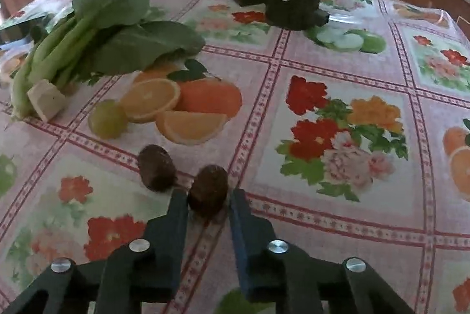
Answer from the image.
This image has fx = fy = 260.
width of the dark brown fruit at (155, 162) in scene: 0.019 m
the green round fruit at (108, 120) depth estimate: 0.157 m
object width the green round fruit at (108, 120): 0.025 m
